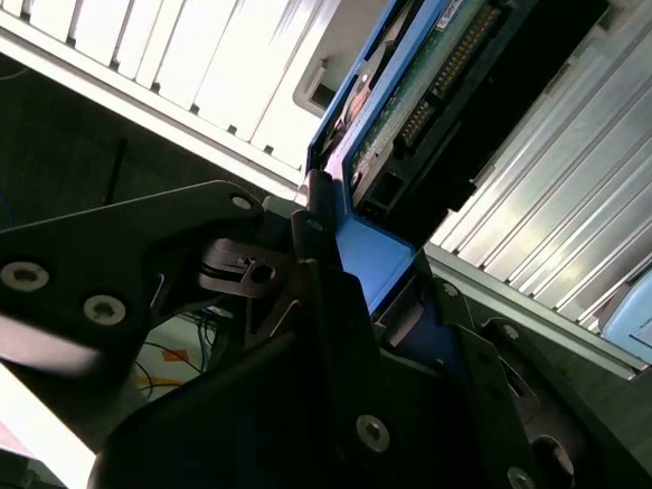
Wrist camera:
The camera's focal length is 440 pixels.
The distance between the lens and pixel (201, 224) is 9.8 cm.
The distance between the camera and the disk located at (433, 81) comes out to 12.0 cm.
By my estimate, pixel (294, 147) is 44.6 cm from the camera.
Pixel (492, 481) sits 6.9 cm from the camera.
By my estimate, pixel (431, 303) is 12.0 cm from the camera.
